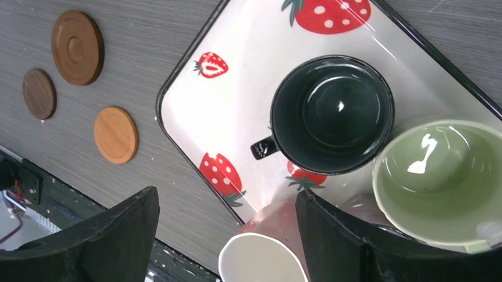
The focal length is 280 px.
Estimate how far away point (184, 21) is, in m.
0.348
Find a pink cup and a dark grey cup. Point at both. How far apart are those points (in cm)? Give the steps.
Pink cup: at (261, 257), depth ≈ 25.2 cm
Dark grey cup: at (332, 114), depth ≈ 28.8 cm
Gap across the image ≈ 15.4 cm
Depth gap = 28.8 − 25.2 = 3.6 cm
Straight-line distance = √(gap across the image² + depth gap²) = √(15.4² + 3.6²) = 15.8 cm
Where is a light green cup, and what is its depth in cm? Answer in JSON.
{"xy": [442, 177], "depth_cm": 25.5}
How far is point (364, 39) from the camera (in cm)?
26.5
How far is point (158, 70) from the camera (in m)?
0.381
